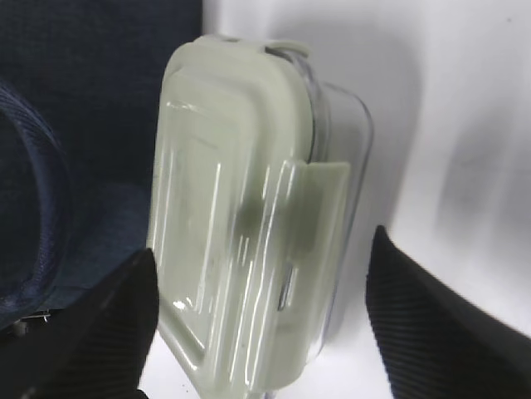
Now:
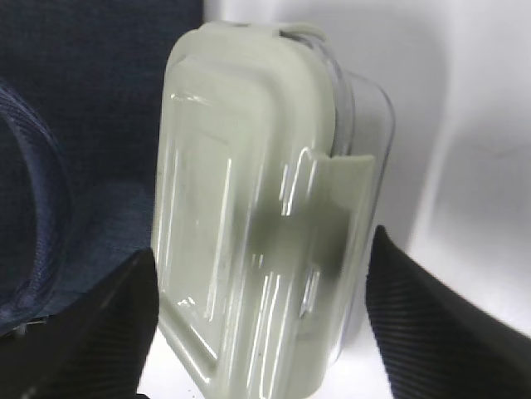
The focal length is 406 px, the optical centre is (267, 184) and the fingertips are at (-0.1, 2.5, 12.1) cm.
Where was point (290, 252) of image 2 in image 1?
[271, 250]
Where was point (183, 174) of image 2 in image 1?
[177, 178]
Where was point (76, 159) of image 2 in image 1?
[77, 160]
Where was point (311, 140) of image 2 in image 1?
[290, 148]
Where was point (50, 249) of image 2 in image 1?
[52, 244]
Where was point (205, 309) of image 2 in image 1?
[195, 303]
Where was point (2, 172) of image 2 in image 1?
[7, 171]
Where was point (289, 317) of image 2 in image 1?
[269, 310]
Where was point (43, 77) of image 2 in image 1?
[48, 83]
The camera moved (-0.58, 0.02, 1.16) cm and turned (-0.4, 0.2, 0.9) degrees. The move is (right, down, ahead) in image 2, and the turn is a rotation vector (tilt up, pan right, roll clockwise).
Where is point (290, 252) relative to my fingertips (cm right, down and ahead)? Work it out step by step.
In image 1: (271, 250)
Lens distortion: small
Corrected for the turn = (271, 250) rotated by (0.4, -0.2, -0.9) degrees = (271, 247)
Shift in x = 271 - 290 = -19 px
Pixels from centre = 271 - 267 = 4 px
Depth = (focal length * move right - pixels from centre * move ahead) / shift = (406 * (-0.58) - 4 * 1.16) / (-19) = (-235.48 - 4.64) / (-19) = -240.12 / (-19) = 12.6 cm
Right of the camera = (x - centre x) * depth / focal length = (290 - 267) * 12.6 / 406 = 0.7 cm
Down from the camera = (y - centre y) * depth / focal length = (252 - 184) * 12.6 / 406 = 2.1 cm
Offset = (right, down, depth) - fingertips = (0.7, 2.1, 12.6) - (-0.1, 2.5, 12.1) = (0.8, -0.4, 0.5) cm
Would closing now pinch that exact spot? maybe
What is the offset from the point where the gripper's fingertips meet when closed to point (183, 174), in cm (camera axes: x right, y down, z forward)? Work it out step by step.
In image 1: (177, 178)
Lens distortion: small
Corrected for the turn = (177, 178) rotated by (0.4, -0.2, -0.9) degrees = (175, 177)
Shift in x = 175 - 183 = -8 px, too small to triangulate
Depth ~ 16.6 cm
Right of the camera = (x - centre x) * depth / focal length = (183 - 267) * 16.6 / 406 = -3.4 cm
Down from the camera = (y - centre y) * depth / focal length = (174 - 184) * 16.6 / 406 = -0.4 cm
Offset = (right, down, depth) - fingertips = (-3.4, -0.4, 16.6) - (-0.1, 2.5, 12.1) = (-3.3, -2.9, 4.5) cm
Would closing now pinch that exact spot? no
